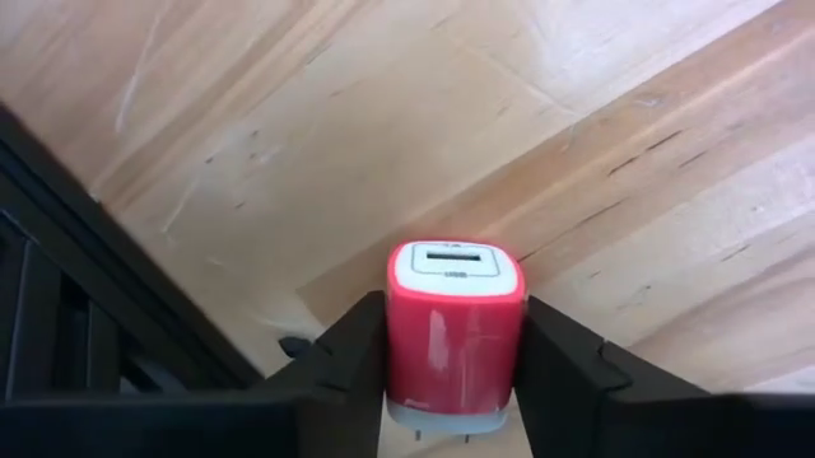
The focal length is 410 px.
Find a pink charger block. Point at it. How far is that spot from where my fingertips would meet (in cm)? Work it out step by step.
Where the fingertips would meet: pixel (449, 304), depth ~ 11.0 cm
Pink charger block: pixel (456, 288), depth ~ 8.3 cm
Ahead = object depth - fingertip depth = 8.3 - 11.0 = -2.7 cm
Right of the fingertips ~ -0.1 cm
Down from the fingertips ~ -0.8 cm
Straight-line distance = sqrt(ahead**2 + right**2 + down**2) = sqrt((-2.7)**2 + (-0.1)**2 + (-0.8)**2) = 2.8 cm
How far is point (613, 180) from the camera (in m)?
0.09
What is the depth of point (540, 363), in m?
0.08
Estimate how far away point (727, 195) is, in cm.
8.8
